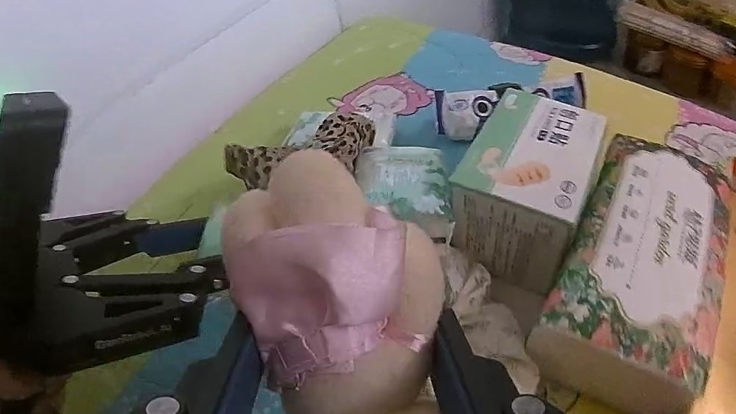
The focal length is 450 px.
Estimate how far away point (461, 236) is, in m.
0.242
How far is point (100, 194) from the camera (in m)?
0.345
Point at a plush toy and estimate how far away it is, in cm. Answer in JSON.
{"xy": [338, 285], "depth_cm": 9.4}
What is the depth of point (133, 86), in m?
0.339
